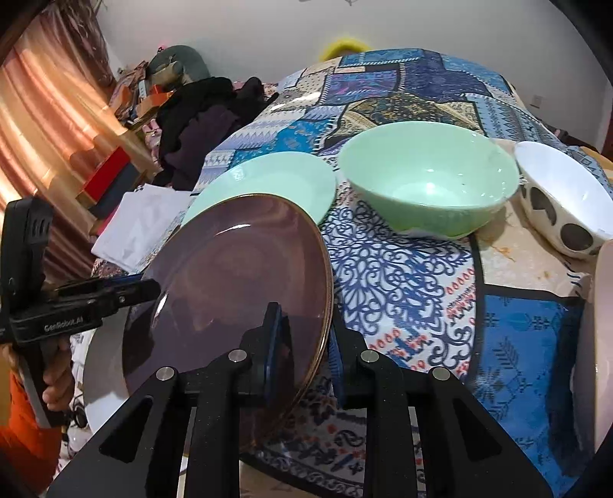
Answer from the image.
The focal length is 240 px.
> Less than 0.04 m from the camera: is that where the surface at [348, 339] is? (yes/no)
No
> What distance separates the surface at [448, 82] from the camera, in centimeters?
Approximately 32 cm.
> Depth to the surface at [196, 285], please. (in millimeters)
174 mm.
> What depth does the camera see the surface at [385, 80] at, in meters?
Maybe 0.43 m.
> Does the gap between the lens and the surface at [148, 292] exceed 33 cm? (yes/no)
No
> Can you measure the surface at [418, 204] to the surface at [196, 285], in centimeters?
About 17 cm, straight-line.
